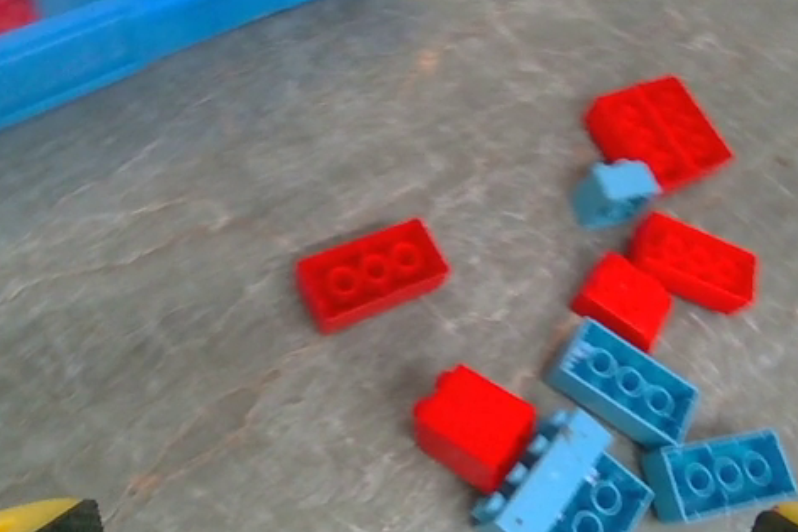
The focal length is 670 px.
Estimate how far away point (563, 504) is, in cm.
26.6
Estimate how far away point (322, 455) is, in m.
0.28
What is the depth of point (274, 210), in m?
0.33
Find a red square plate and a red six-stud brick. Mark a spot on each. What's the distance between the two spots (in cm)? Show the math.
Red square plate: at (658, 132), depth ≈ 38.0 cm
Red six-stud brick: at (372, 272), depth ≈ 30.6 cm
Difference in the image plane ≈ 17.8 cm
Depth difference = 38.0 - 30.6 = 7.4 cm
Total distance = sqrt(difference in the image plane^2 + depth difference^2) = sqrt(17.8^2 + 7.4^2) = 19.3 cm
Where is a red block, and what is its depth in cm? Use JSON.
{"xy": [472, 424], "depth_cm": 26.5}
